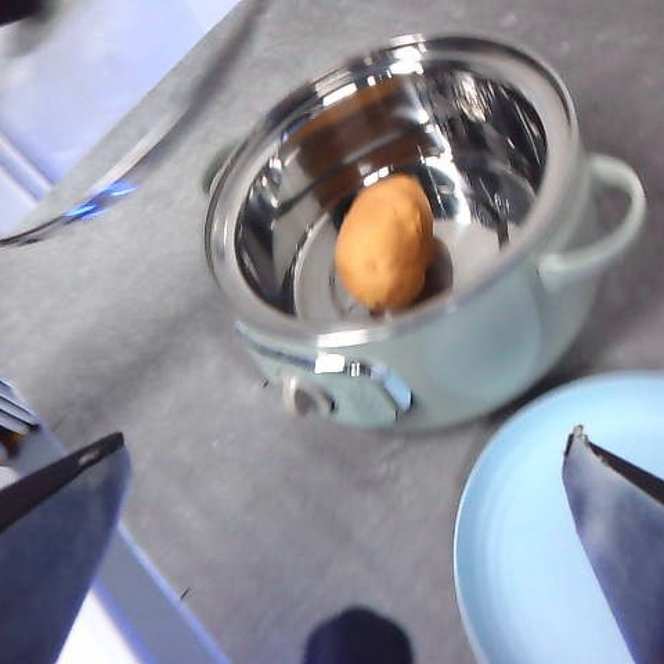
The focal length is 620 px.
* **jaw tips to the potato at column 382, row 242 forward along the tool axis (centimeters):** 27.0
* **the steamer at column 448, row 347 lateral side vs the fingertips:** right
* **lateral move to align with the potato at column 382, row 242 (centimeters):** right: 2.2
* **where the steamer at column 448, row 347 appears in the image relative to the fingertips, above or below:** above
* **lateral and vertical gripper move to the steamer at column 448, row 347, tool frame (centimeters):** right: 5.4, then down: 5.6
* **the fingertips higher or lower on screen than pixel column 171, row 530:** higher
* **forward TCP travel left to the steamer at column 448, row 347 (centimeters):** 18.8
